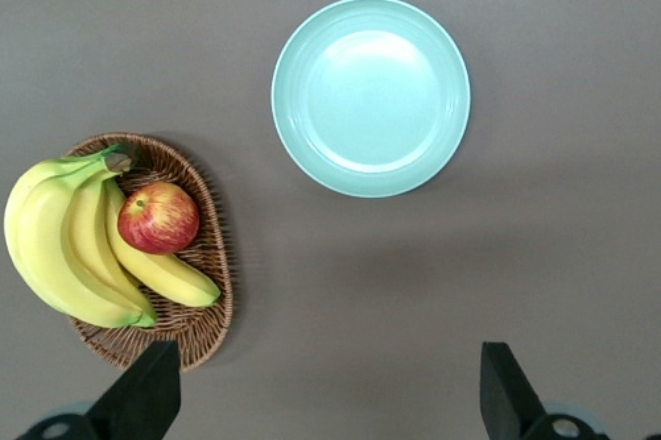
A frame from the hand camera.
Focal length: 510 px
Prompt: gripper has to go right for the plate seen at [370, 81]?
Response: yes

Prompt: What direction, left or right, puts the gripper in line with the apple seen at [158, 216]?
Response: left

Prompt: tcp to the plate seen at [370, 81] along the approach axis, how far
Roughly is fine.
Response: 14 inches

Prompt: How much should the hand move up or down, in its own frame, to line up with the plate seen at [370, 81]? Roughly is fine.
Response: 4 inches up

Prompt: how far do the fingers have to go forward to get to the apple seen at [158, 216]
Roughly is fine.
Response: 13 inches

